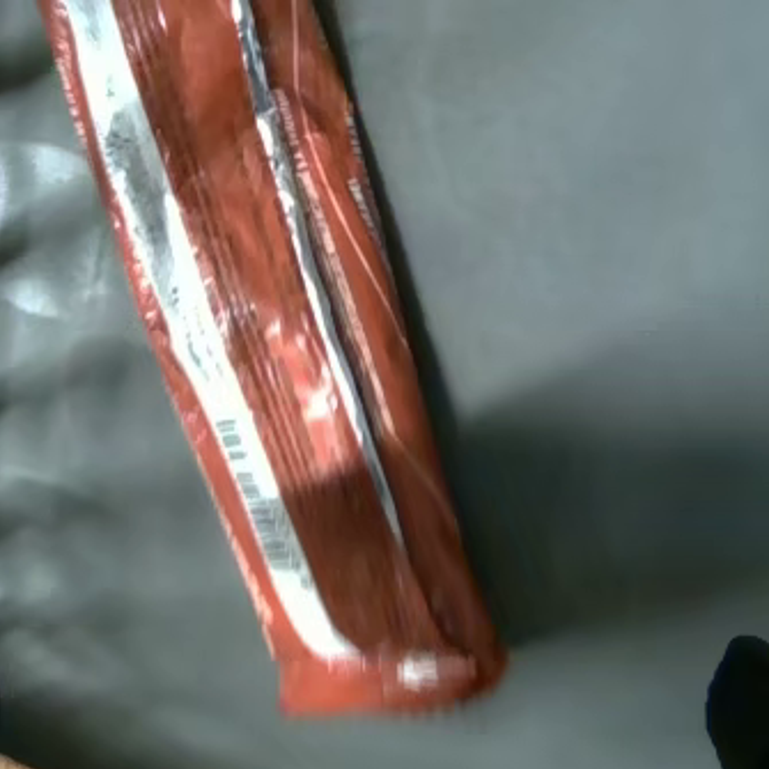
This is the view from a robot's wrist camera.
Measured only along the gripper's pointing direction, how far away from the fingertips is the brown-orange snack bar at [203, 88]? 5.7 centimetres.
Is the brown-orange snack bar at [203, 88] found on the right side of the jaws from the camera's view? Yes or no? No.
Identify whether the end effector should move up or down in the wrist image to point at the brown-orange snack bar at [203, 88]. Up.
